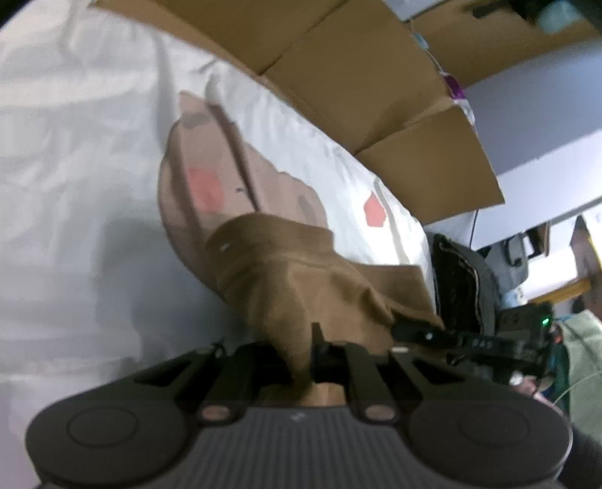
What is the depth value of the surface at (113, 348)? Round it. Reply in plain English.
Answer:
From where the picture was taken, the surface at (113, 348) is about 0.12 meters away.
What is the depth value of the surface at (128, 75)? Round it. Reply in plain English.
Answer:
From where the picture was taken, the surface at (128, 75) is about 0.15 meters away.
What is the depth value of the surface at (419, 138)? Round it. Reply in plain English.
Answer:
From where the picture was taken, the surface at (419, 138) is about 0.39 meters away.
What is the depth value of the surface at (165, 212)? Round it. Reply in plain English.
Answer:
From where the picture was taken, the surface at (165, 212) is about 0.16 meters away.
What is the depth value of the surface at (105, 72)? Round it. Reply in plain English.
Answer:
From where the picture was taken, the surface at (105, 72) is about 0.14 meters away.
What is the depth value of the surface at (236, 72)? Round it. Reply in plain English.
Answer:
From where the picture was taken, the surface at (236, 72) is about 0.27 meters away.
